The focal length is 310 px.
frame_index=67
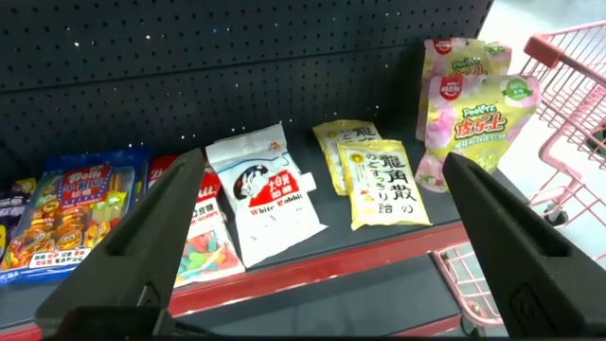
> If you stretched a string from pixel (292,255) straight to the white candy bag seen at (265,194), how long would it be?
roughly 102 millimetres
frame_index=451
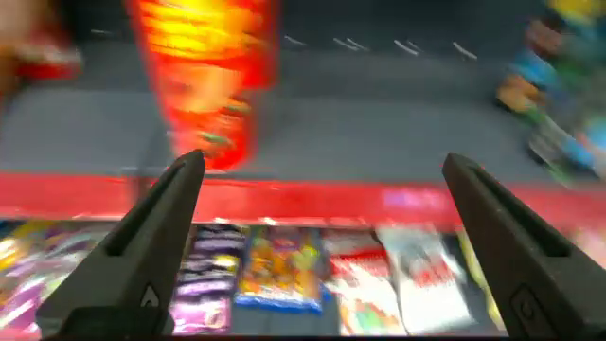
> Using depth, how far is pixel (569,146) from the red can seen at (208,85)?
About 315 millimetres.
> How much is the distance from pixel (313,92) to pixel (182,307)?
Roughly 453 millimetres.
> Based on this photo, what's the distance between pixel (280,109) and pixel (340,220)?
approx 151 millimetres
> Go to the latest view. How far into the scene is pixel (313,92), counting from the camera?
Roughly 392 millimetres from the viewpoint.
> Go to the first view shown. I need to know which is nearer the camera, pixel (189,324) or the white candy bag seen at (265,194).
The white candy bag seen at (265,194) is the nearer one.
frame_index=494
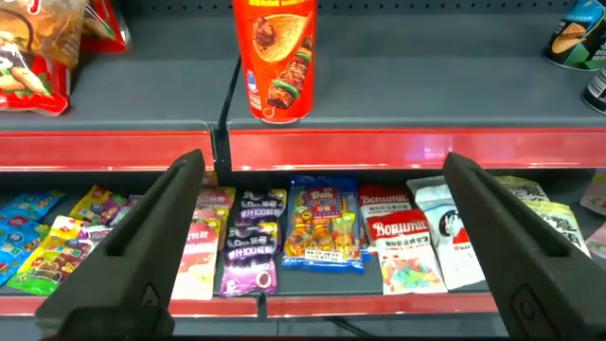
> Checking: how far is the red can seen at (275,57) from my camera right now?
248 millimetres.
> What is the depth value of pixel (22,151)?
304 millimetres or so.
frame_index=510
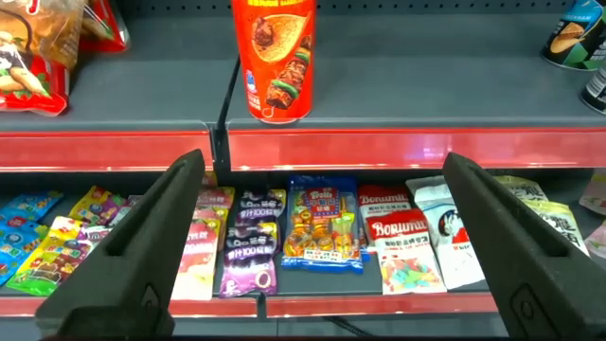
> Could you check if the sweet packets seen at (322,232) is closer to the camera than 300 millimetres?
no
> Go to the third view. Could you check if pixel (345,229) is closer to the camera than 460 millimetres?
no
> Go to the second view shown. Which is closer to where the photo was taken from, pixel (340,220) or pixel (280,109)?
Going with pixel (340,220).
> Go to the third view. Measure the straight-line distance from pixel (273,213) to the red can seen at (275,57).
Roughly 481 millimetres in a straight line.
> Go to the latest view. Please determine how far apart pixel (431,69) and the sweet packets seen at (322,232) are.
About 385 millimetres.
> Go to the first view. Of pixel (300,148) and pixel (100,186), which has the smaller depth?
That would be pixel (100,186).
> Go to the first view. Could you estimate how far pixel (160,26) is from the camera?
Roughly 449 millimetres from the viewpoint.
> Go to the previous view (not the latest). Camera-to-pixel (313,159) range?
That's 297 millimetres.
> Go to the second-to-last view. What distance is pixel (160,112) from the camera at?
Depth: 308 millimetres.
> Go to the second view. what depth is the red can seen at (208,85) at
It's roughly 218 millimetres from the lens.
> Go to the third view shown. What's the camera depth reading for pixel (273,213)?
693 millimetres or so.
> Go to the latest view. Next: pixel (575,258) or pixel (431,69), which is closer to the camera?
Pixel (575,258) is in front.
